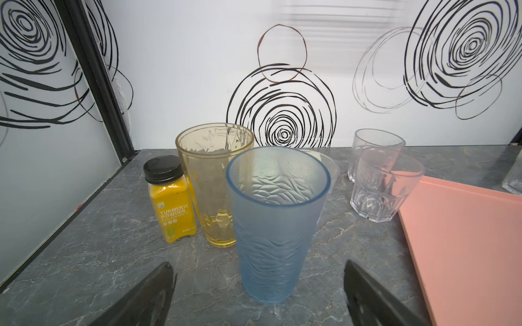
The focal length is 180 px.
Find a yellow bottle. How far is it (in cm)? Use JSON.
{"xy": [165, 179], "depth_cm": 20.7}
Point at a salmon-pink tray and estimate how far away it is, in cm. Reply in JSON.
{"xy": [461, 221], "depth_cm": 29.7}
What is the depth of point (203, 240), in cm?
25.9
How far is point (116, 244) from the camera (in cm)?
24.9
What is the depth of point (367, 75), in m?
0.482
